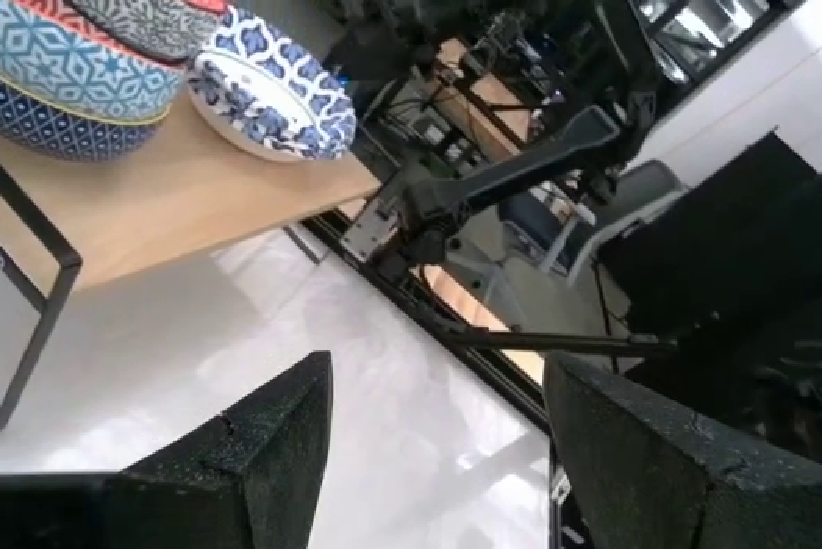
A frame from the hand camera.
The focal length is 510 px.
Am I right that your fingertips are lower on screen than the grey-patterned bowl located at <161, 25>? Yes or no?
Yes
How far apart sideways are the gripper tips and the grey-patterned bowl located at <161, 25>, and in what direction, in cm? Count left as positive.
+13.1
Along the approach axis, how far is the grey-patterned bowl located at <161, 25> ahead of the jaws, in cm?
19.4
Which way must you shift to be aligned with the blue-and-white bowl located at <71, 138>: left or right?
left
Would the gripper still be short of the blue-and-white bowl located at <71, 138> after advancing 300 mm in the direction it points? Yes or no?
No
